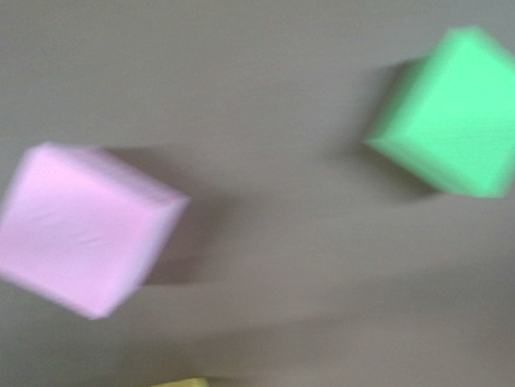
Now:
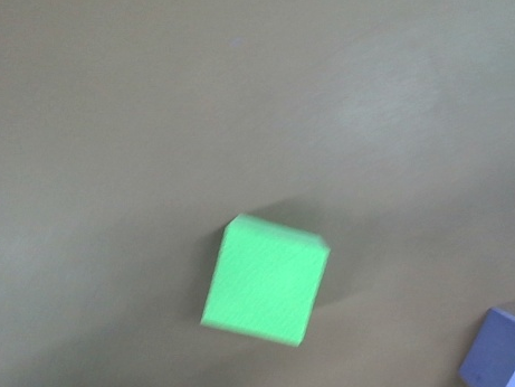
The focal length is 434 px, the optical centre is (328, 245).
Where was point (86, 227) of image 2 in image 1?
[251, 11]
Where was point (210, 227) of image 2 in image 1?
[388, 57]
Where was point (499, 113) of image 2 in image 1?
out of view
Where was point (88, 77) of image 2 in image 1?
out of view
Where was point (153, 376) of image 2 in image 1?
[270, 213]
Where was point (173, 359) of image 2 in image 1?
[298, 200]
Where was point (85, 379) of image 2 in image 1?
[193, 194]
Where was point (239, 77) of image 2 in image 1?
out of view
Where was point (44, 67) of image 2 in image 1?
out of view
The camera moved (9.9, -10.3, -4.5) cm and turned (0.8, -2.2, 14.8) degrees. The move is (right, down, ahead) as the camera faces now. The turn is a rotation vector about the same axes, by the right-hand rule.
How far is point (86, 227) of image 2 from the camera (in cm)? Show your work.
In image 1: (251, 11)
Lens distortion: small
Without the rotation = (251, 11) rotated by (-0.8, 2.2, -14.8) degrees = (213, 45)
Parallax in y = 45 - 227 = -182 px
Pixels from centre = 45 - 245 = -200 px
Depth = (focal length * move down - pixels from centre * move ahead) / parallax = (434 * (-10.3) - (-200) * (-4.5)) / (-182) = (-4470.2 - 900) / (-182) = -5370.2 / (-182) = 29.5 cm
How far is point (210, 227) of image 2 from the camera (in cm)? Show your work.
In image 1: (388, 57)
Lens distortion: small
Without the rotation = (388, 57) rotated by (-0.8, 2.2, -14.8) degrees = (355, 52)
Parallax in y = 52 - 227 = -175 px
Pixels from centre = 52 - 245 = -193 px
Depth = (focal length * move down - pixels from centre * move ahead) / parallax = (434 * (-10.3) - (-193) * (-4.5)) / (-175) = (-4470.2 - 868.5) / (-175) = -5338.7 / (-175) = 30.5 cm
